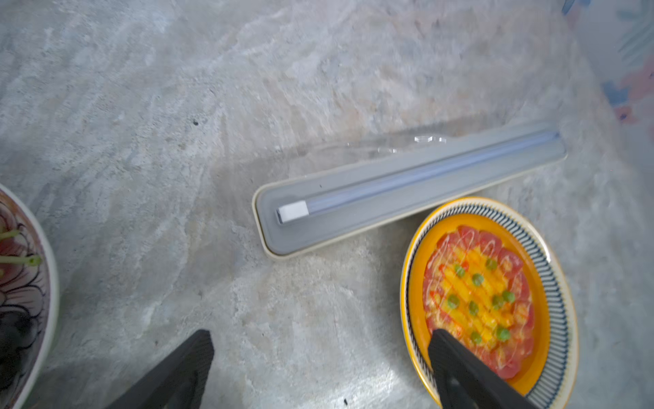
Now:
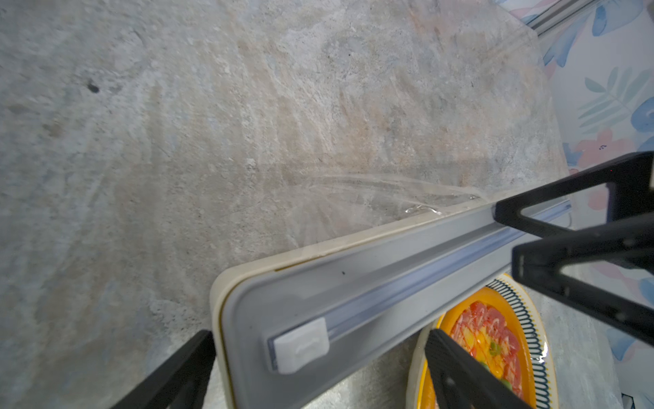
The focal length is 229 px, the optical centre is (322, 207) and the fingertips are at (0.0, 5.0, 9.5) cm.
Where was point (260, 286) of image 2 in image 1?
[273, 190]
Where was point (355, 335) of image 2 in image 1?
[332, 216]
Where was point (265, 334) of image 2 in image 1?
[276, 208]
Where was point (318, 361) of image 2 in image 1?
[312, 225]
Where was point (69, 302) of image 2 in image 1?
[197, 225]
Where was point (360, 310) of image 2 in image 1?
[332, 201]
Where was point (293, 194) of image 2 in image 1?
[304, 162]
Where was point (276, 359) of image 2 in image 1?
[280, 217]
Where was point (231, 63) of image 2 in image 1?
[260, 93]
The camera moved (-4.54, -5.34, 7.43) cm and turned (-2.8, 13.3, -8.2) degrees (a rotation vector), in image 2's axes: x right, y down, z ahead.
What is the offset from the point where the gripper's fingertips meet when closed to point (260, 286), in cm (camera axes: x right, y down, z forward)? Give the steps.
In image 1: (273, 190)
Lens distortion: small
With the camera's turn undone = (273, 190) rotated by (2.8, -13.3, 8.2) degrees = (217, 165)
Shift in y = 165 - 286 = -121 px
Pixels from centre = 165 - 207 = -42 px
Depth = (focal length · move down - pixels from centre · move ahead) / shift = (229 · (-5.34) - (-42) · 7.43) / (-121) = (-1222.86 - (-312.06)) / (-121) = -910.8 / (-121) = 7.5 cm
Right of the camera ≈ -2.0 cm
Down from the camera ≈ 2.4 cm
Offset = (right, down, depth) - fingertips = (-2.0, 2.4, 7.5) - (0.0, 5.0, 9.5) = (-2.0, -2.6, -2.0) cm
Between the fingers? no
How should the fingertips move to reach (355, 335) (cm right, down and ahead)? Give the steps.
In image 1: (332, 216)
Lens distortion: small
With the camera's turn undone = (332, 216) rotated by (2.8, -13.3, 8.2) degrees = (278, 202)
Shift in y = 202 - 335 = -133 px
Pixels from centre = 202 - 207 = -5 px
Depth = (focal length · move down - pixels from centre · move ahead) / shift = (229 · (-5.34) - (-5) · 7.43) / (-133) = (-1222.86 - (-37.15)) / (-133) = -1185.71 / (-133) = 8.9 cm
Right of the camera ≈ 1.3 cm
Down from the camera ≈ 4.6 cm
Offset = (right, down, depth) - fingertips = (1.3, 4.6, 8.9) - (0.0, 5.0, 9.5) = (1.3, -0.4, -0.6) cm
Between the fingers? yes
